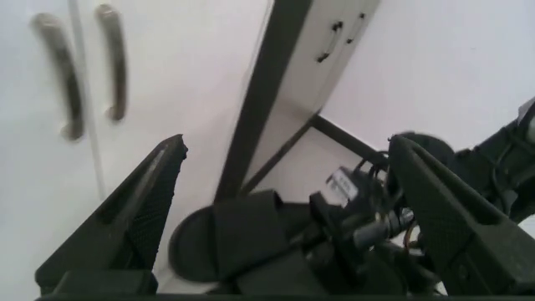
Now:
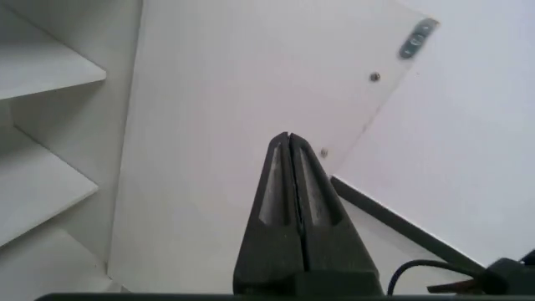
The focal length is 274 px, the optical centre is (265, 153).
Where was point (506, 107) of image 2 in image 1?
out of view
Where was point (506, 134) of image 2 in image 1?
out of view
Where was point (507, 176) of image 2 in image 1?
out of view
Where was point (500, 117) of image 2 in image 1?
out of view
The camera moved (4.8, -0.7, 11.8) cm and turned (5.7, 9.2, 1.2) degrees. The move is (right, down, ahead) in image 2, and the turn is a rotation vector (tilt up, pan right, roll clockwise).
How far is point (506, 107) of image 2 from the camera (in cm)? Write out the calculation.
Same point in image 1: out of view, so can't triangulate
Depth ≈ 40.0 cm
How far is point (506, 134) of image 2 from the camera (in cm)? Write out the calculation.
Same point in image 1: out of view, so can't triangulate
Depth ≈ 41.3 cm
